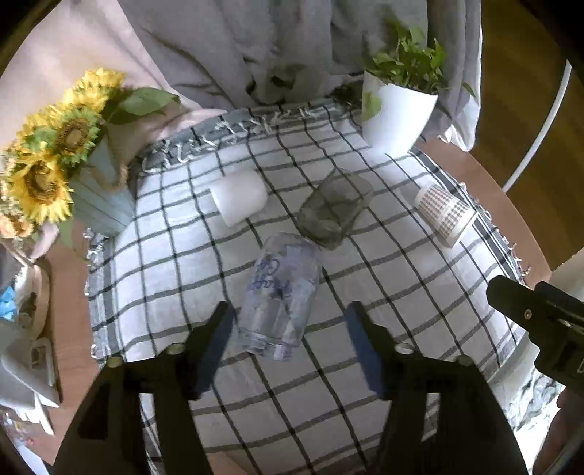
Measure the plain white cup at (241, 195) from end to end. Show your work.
Real size ~ 6.3 cm
Opposite edges: (230, 173), (251, 215)
Size in pixels = sqrt((251 - 230)**2 + (215 - 173)**2) = 47 px
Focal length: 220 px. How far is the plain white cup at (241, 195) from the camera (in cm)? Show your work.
Distance from the camera = focal length * real size / size in pixels = 220 * 6.3 / 47 = 29.5 cm
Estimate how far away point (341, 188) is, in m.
0.274
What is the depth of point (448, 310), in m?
0.241
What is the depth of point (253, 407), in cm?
20.2
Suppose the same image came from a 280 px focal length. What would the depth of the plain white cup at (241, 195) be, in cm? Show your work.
Distance from the camera = focal length * real size / size in pixels = 280 * 6.3 / 47 = 37.5 cm
